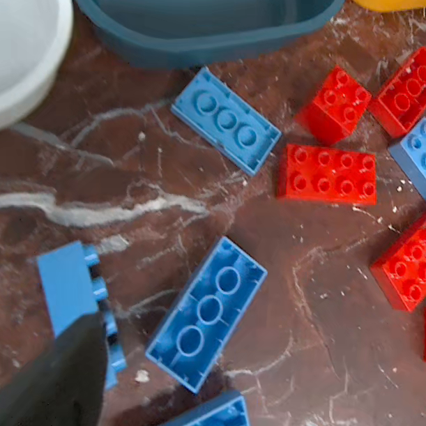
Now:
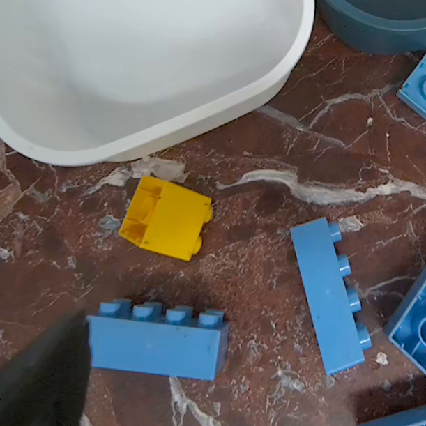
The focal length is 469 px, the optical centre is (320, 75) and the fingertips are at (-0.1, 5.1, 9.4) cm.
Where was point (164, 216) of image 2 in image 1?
out of view
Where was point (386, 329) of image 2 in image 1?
[146, 346]
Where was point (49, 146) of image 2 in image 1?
out of view
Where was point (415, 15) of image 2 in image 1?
[184, 34]
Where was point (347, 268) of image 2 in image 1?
[103, 290]
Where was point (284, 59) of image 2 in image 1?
[31, 75]
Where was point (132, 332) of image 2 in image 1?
out of view
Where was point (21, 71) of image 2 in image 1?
out of view
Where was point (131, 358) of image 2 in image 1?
out of view
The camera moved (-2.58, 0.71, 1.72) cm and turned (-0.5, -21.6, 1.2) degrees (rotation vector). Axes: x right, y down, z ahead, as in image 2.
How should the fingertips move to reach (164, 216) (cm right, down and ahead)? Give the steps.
In image 1: out of view, so can't triangulate
Depth by eye ≈ 23.7 cm
Right of the camera ≈ -7.9 cm
Down from the camera ≈ 6.7 cm
Offset = (right, down, depth) − fingertips = (-7.9, 6.7, 23.7) − (-0.1, 5.1, 9.4) = (-7.8, 1.6, 14.3) cm
Between the fingers? no
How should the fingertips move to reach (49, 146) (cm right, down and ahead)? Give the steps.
In image 1: out of view, so can't triangulate
Depth by eye ≈ 21.3 cm
Right of the camera = (x − centre x) × depth ÷ focal length = (49 − 320) × 21.3 ÷ 469 = -12.3 cm
Down from the camera = (y − centre y) × depth ÷ focal length = (146 − 75) × 21.3 ÷ 469 = 3.2 cm
Offset = (right, down, depth) − fingertips = (-12.3, 3.2, 21.3) − (-0.1, 5.1, 9.4) = (-12.2, -1.9, 11.9) cm
Between the fingers? no
